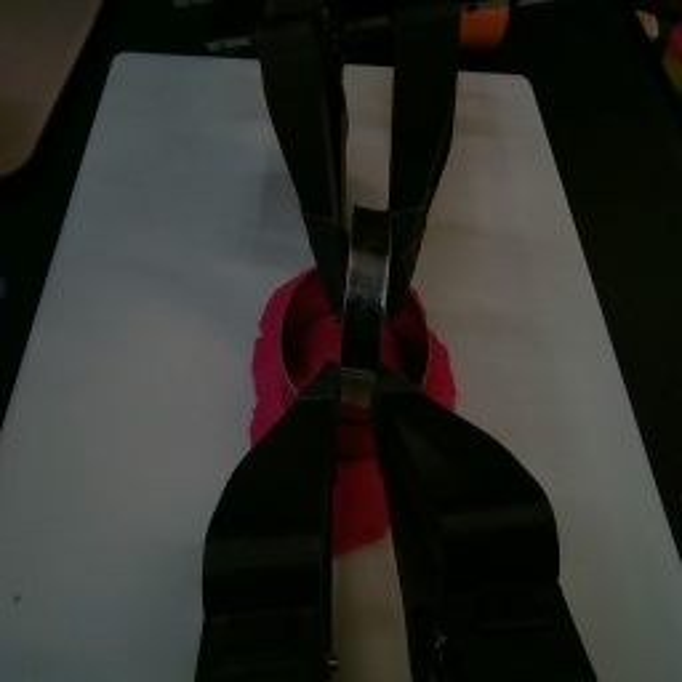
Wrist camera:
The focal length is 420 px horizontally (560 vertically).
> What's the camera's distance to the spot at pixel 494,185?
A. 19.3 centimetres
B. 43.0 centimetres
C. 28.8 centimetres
A. 19.3 centimetres
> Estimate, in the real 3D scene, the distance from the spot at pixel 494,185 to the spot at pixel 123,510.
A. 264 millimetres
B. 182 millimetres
B. 182 millimetres
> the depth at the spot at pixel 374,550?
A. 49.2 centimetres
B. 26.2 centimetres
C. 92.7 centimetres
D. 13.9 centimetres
D. 13.9 centimetres
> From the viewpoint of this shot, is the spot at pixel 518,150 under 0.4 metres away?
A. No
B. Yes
B. Yes
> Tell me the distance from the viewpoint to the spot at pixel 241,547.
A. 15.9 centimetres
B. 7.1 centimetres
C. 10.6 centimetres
B. 7.1 centimetres
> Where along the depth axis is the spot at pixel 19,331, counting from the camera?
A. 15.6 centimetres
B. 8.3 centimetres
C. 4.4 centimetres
A. 15.6 centimetres
